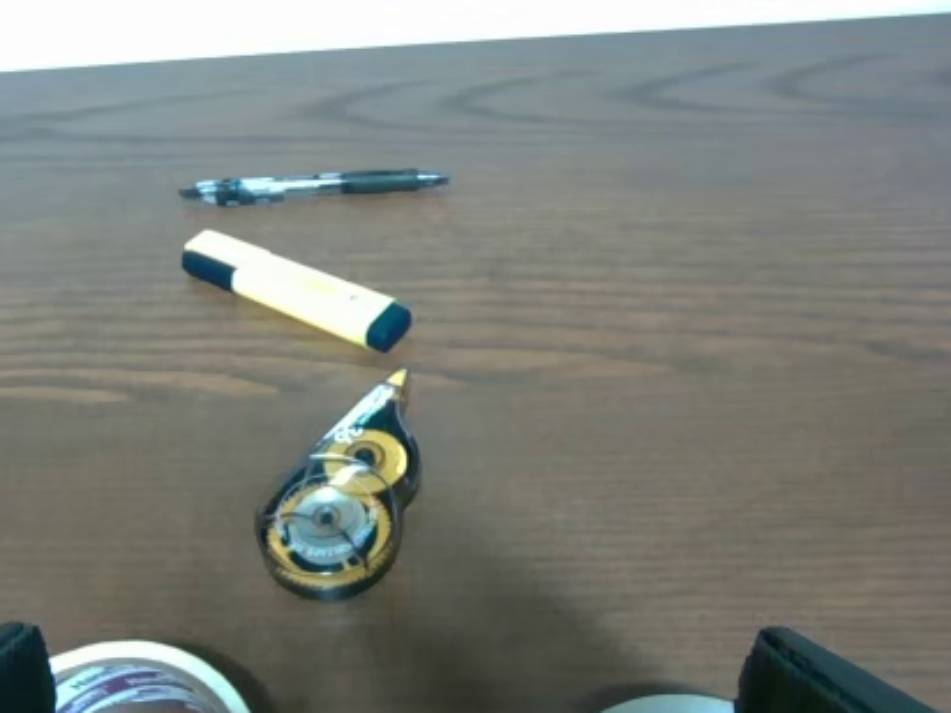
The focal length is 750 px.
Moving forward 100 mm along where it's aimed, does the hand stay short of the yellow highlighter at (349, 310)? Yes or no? yes
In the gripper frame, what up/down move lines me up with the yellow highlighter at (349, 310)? down: 0.033 m
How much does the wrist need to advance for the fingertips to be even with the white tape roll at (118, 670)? 0.083 m
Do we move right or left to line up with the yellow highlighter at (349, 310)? left
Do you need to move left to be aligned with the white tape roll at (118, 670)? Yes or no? yes
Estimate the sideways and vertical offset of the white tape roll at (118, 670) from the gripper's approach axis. left: 0.075 m / down: 0.087 m
